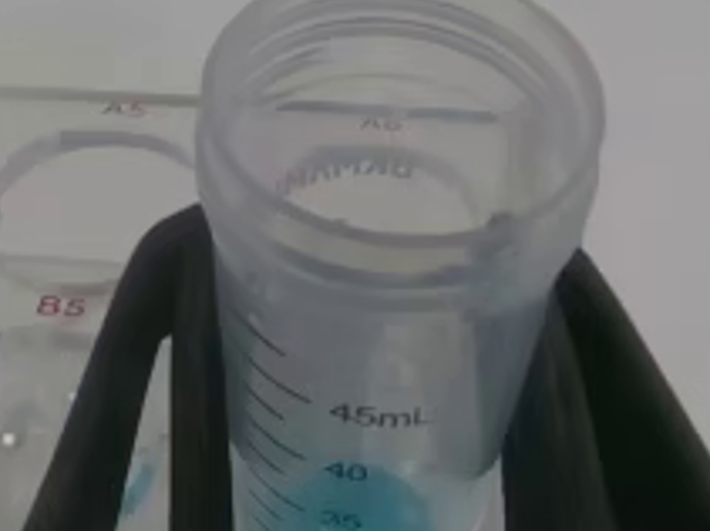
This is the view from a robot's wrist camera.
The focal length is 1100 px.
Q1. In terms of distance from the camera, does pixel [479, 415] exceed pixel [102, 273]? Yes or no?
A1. no

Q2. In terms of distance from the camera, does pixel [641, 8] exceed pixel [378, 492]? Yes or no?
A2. yes

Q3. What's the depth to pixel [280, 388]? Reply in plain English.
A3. Its depth is about 4.3 in.

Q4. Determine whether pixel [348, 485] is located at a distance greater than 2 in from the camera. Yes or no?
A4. yes

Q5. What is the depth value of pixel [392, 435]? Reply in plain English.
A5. Looks like 4.3 in.

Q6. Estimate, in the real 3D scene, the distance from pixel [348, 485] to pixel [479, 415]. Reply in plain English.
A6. Looks like 0.6 in.

